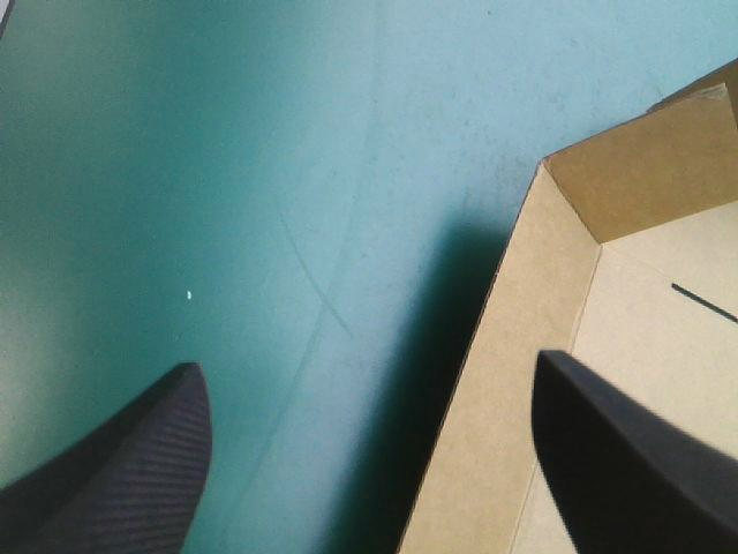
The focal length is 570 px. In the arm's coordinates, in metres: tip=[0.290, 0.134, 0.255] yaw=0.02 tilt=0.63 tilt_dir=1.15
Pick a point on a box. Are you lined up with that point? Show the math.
Box: pixel (626, 225)
Spot straight below the gripper: (263, 379)
Gap right in the image ≈ 0.209 m
Gap up in the image ≈ 0.084 m
Image right, in the arm's axes = (cos(yaw), sin(yaw)) = (cos(0.02), sin(0.02)) = (1.000, 0.020)
Image up, in the arm's axes = (-sin(yaw), cos(yaw)) = (-0.020, 1.000)
Move = gap right × image right + gap up × image up = 0.209 × (1.000, 0.020) + 0.084 × (-0.020, 1.000) = (0.207, 0.088) m
Goal = tip + move = (0.290, 0.134) + (0.207, 0.088) = (0.497, 0.222) m
Length of the move = √(0.207² + 0.088²) = 0.225 m
Lined up (within 0.02 m)? 0.225 ≥ 0.02, so no
